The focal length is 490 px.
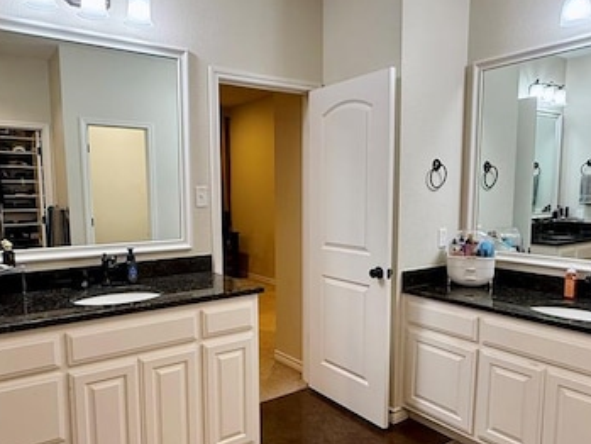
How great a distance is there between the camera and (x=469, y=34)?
117 inches

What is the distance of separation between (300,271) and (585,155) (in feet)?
6.16

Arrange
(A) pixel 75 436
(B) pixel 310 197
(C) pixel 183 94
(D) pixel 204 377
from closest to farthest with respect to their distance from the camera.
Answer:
1. (A) pixel 75 436
2. (D) pixel 204 377
3. (C) pixel 183 94
4. (B) pixel 310 197

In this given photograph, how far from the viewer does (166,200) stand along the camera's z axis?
8.68 ft

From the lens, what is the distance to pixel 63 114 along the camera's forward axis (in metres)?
2.39

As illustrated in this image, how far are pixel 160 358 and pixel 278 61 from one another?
1900mm

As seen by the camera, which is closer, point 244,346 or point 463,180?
point 244,346

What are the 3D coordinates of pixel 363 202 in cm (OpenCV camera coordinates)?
(38, -10, 278)

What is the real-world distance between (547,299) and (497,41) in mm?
1459

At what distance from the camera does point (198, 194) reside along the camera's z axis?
273 centimetres

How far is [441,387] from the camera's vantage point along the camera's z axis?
259cm

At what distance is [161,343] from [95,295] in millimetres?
431

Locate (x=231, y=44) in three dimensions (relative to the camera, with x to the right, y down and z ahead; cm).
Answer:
(-37, -100, 283)

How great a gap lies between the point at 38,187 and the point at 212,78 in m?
1.09

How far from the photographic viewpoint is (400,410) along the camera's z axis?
2.82 m

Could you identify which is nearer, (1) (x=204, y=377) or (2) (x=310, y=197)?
(1) (x=204, y=377)

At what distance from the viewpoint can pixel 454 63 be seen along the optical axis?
2923 mm

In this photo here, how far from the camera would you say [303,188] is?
10.7 ft

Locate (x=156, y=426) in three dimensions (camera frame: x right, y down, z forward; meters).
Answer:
(-0.60, 0.89, 2.03)

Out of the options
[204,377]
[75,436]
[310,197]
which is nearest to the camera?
[75,436]

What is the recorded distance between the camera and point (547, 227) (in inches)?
107

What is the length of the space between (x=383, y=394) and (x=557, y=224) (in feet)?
4.37

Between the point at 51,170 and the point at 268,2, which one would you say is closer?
the point at 51,170
